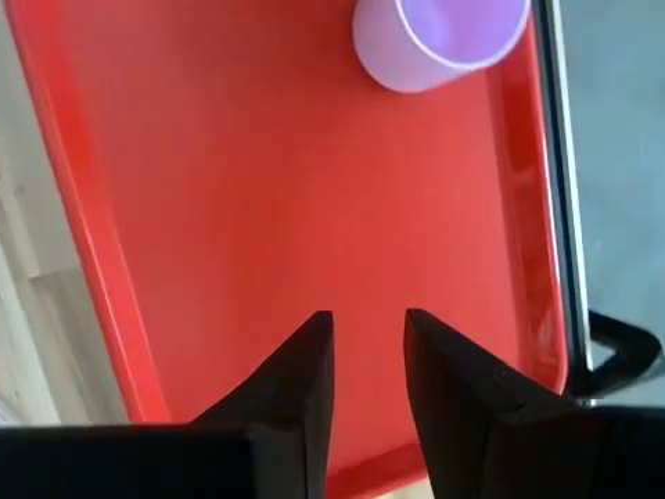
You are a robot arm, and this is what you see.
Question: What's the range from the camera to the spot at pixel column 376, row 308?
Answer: Roughly 36.4 centimetres from the viewpoint.

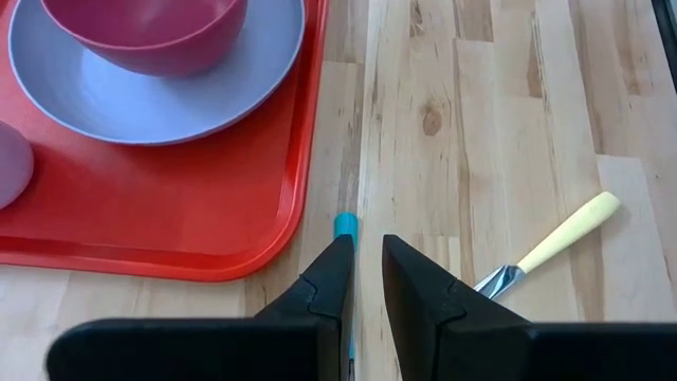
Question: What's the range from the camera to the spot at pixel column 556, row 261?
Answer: Roughly 28.4 centimetres from the viewpoint.

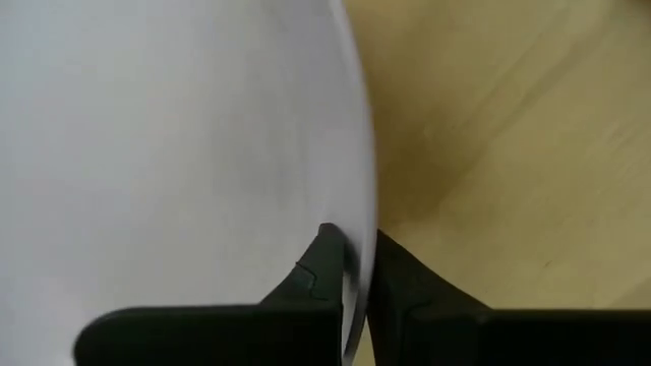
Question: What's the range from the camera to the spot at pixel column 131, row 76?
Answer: Roughly 12.9 centimetres from the viewpoint.

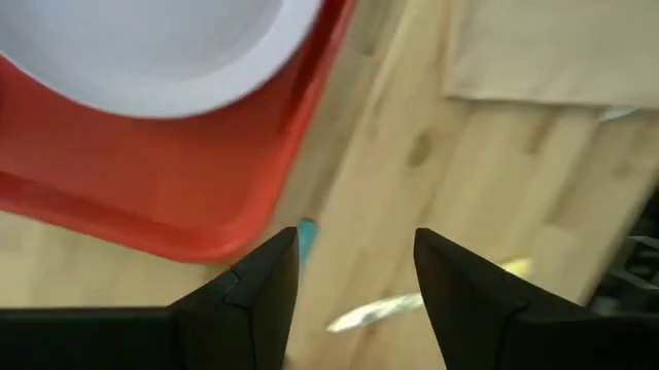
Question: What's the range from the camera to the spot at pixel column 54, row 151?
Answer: Roughly 26.3 centimetres from the viewpoint.

